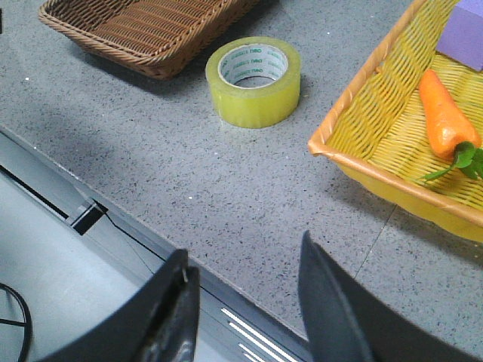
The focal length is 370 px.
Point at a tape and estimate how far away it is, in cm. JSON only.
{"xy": [255, 107], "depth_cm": 41.1}
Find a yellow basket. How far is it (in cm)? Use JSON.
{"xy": [371, 132], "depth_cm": 37.2}
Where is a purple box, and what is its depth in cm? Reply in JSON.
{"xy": [462, 38], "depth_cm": 42.8}
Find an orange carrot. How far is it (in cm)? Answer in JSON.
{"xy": [448, 127], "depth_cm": 34.2}
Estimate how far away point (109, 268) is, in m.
1.311
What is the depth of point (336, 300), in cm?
8.0
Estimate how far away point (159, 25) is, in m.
0.566
